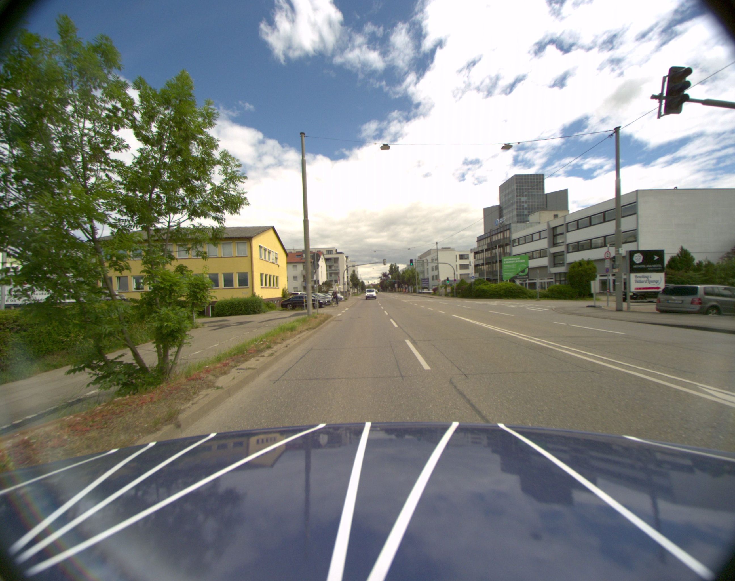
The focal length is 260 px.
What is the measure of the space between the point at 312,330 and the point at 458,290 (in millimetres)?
33741

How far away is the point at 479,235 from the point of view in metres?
73.8

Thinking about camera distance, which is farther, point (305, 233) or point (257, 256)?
point (257, 256)

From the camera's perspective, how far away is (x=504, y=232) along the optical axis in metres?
58.7

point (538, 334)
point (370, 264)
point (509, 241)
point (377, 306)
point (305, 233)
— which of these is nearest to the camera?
point (538, 334)

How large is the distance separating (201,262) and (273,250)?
31688 millimetres

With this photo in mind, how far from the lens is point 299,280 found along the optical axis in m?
63.0

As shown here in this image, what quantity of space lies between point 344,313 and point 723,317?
20066 millimetres

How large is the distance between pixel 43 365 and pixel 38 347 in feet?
1.87

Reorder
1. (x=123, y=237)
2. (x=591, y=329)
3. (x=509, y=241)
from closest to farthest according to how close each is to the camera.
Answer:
(x=123, y=237) < (x=591, y=329) < (x=509, y=241)

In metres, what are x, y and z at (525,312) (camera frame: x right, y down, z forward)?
(10.15, 1.21, 16.72)

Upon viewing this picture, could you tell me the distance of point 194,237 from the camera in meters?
4.91

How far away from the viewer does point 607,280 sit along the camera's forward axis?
1745 inches

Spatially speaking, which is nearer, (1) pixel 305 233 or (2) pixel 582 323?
(2) pixel 582 323

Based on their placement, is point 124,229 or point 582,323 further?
point 582,323

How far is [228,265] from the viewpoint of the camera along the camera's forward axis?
2777 centimetres

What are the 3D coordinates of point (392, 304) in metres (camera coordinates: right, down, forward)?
(2.46, 1.22, 27.64)

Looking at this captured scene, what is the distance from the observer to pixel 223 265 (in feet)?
94.7

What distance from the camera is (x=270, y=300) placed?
108 feet

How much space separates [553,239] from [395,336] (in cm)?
5188

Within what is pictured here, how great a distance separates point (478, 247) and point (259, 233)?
198ft

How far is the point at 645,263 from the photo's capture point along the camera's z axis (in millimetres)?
14363

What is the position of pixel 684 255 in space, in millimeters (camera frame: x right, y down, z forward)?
(36633, -4379, 29938)
